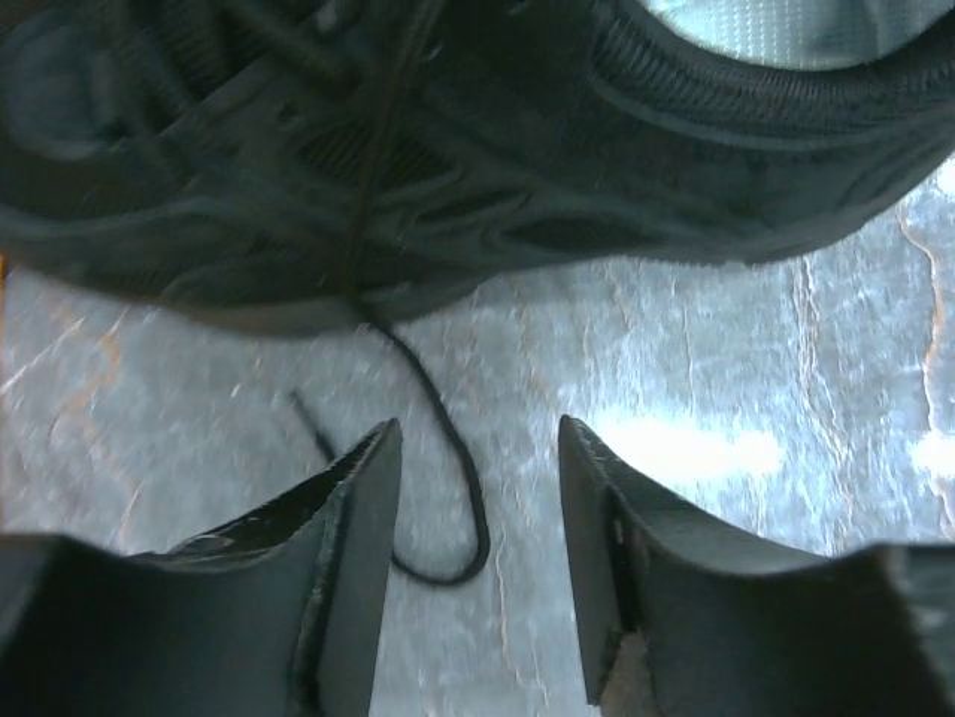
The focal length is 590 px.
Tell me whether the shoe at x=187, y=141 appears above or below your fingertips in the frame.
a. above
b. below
a.

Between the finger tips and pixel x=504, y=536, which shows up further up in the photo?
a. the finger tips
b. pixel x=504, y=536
a.

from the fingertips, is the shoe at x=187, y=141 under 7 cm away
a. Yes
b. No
b.

